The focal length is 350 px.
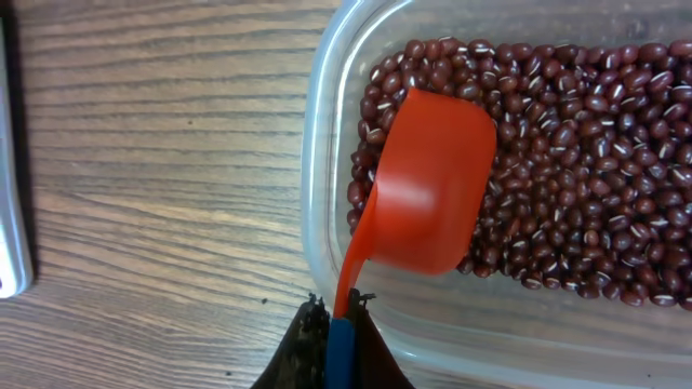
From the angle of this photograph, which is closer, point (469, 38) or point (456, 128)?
point (456, 128)

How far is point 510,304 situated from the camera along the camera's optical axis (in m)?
0.167

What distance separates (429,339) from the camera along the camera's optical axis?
0.176m

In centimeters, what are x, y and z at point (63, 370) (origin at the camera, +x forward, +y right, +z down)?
(21.7, -17.5, 11.1)

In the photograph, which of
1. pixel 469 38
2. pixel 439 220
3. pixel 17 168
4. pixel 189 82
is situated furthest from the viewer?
pixel 17 168

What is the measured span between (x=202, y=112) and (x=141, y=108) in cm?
3.5

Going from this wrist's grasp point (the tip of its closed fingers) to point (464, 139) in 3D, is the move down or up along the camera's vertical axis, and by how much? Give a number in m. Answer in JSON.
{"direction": "up", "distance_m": 0.053}

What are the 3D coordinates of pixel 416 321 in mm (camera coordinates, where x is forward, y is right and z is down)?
(175, 37, 64)

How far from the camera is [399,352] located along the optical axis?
179mm

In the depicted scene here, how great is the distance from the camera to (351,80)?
0.531 feet

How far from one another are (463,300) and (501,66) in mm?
107

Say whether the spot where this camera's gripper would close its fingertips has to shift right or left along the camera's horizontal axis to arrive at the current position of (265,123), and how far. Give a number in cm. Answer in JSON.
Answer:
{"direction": "left", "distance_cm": 3.8}

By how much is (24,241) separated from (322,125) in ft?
0.606

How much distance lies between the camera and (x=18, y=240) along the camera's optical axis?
0.194m

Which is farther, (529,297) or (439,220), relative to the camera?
(529,297)

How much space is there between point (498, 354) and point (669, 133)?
11.8 centimetres

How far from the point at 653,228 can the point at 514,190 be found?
0.048 m

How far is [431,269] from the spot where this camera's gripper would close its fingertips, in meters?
0.045

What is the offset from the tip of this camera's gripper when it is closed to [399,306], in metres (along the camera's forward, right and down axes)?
(0.081, 0.028, 0.022)

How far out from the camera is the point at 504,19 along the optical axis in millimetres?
150

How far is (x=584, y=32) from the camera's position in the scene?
0.145m

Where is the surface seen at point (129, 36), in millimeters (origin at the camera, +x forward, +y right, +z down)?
(178, -110, -81)

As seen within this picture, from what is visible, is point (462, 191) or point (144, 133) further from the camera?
point (144, 133)

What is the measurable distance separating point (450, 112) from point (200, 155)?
0.412ft

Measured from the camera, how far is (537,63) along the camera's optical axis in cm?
12.7

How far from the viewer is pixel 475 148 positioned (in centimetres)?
12.2

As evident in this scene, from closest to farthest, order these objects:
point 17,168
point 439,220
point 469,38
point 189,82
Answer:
1. point 439,220
2. point 469,38
3. point 189,82
4. point 17,168
